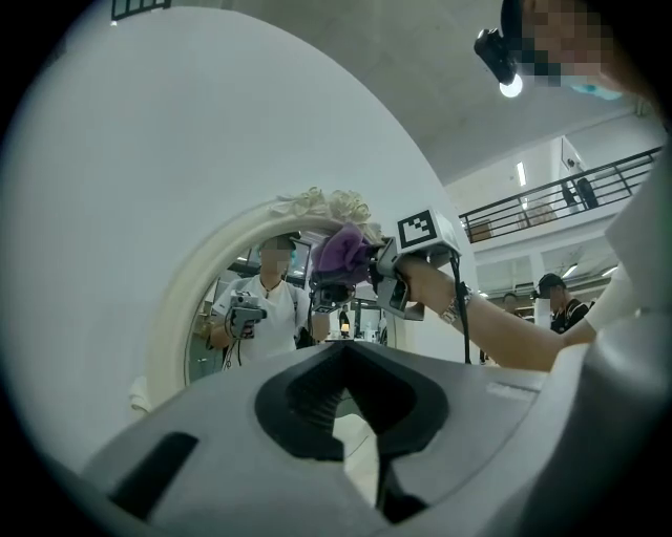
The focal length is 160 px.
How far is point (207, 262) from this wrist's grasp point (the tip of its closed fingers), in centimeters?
20.7

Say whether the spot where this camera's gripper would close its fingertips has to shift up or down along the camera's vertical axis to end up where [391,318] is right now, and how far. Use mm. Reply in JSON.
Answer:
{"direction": "down", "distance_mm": 92}

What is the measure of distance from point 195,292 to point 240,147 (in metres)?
0.267

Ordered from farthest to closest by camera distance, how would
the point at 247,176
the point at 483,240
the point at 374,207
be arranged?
the point at 483,240 → the point at 374,207 → the point at 247,176

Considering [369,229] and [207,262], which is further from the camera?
[369,229]

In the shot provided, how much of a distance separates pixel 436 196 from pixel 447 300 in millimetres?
975

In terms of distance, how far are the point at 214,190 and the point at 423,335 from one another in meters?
0.629

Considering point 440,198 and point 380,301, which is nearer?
point 380,301

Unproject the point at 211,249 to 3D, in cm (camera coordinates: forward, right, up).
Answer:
(18.3, -17.7, 2.4)

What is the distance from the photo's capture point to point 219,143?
0.205 metres

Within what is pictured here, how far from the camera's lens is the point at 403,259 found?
0.222m

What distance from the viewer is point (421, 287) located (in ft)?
0.714

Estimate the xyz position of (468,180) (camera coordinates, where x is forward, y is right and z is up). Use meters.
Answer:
(3.417, 3.607, 2.405)

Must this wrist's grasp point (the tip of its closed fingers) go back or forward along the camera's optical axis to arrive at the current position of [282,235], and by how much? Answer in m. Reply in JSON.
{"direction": "forward", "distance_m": 0.168}

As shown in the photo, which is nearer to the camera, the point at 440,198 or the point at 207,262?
the point at 207,262

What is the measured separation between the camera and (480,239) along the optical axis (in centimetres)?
293.9

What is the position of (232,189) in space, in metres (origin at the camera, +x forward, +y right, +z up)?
(0.213, -0.174, 0.125)

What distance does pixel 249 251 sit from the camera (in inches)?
9.29

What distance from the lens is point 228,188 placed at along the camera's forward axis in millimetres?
209

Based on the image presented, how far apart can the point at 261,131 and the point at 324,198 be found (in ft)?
0.694

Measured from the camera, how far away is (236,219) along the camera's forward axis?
21.0cm

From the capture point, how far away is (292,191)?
0.274m

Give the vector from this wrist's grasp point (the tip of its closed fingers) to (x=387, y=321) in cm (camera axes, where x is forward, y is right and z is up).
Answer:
(31.2, 12.5, -10.2)

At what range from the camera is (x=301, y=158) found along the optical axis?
11.99 inches

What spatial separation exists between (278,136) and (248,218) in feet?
0.727

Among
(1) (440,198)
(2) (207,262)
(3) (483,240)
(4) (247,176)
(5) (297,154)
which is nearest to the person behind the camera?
(2) (207,262)

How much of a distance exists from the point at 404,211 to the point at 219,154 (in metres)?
0.545
